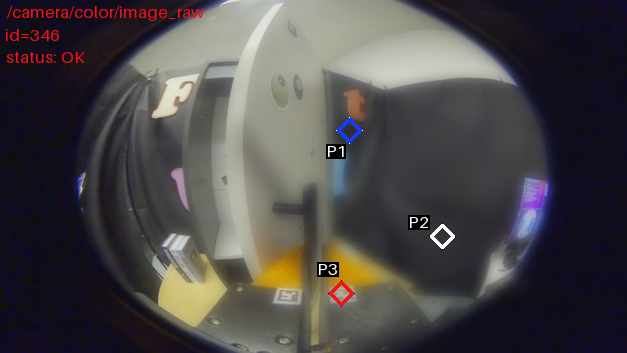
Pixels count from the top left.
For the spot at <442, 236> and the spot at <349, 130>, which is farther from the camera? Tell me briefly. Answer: The spot at <349, 130>.
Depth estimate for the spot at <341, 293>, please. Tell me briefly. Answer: Around 0.065 m.
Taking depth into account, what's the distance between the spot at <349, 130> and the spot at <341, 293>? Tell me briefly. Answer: Roughly 0.954 m in a straight line.
